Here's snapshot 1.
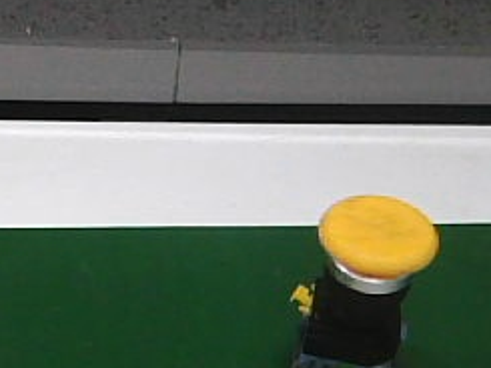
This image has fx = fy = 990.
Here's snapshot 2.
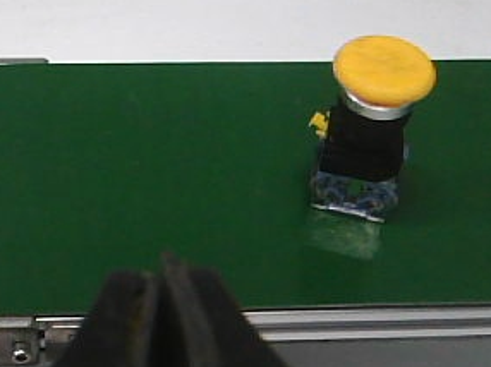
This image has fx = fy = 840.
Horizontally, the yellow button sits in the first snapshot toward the right.
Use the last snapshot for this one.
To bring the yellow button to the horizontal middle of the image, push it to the left.
